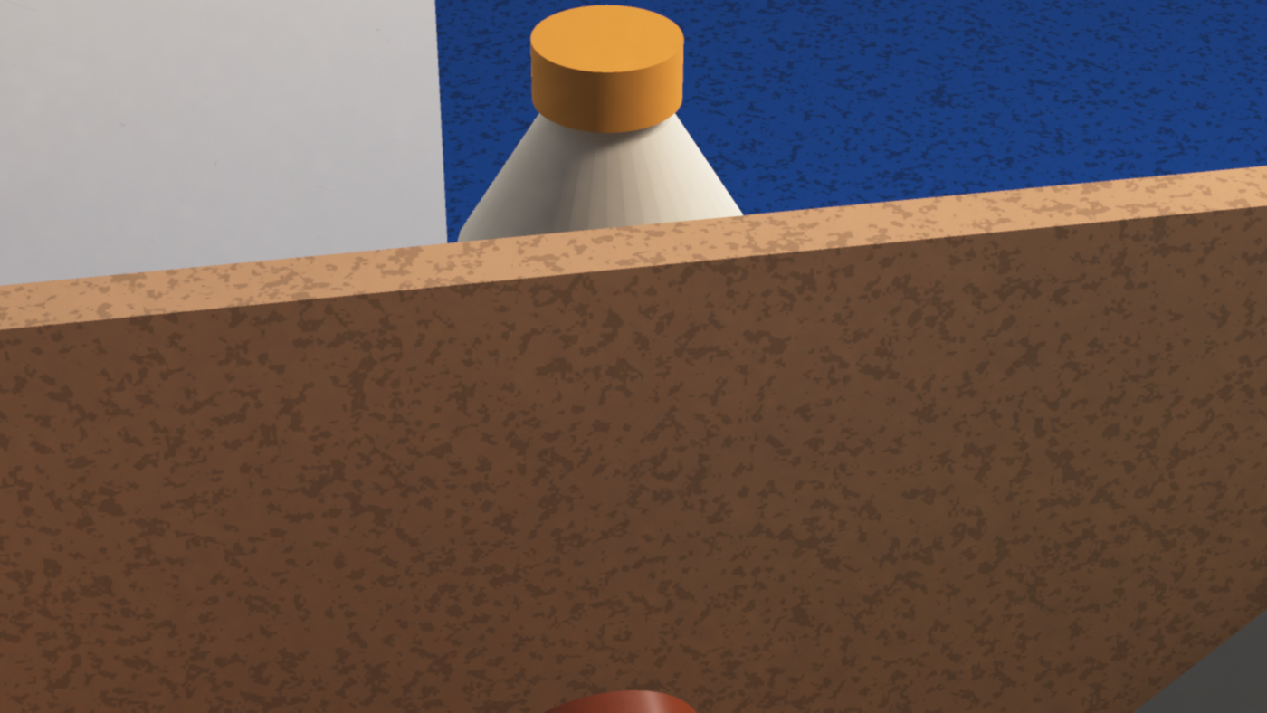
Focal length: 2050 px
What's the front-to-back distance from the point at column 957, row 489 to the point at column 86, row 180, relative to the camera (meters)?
Looks like 0.27 m.
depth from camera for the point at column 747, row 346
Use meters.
The camera is 0.32 m from the point at column 747, row 346.
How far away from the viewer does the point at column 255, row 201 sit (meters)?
Roughly 0.66 m.
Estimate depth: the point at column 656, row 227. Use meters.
The camera is 0.31 m from the point at column 656, row 227.
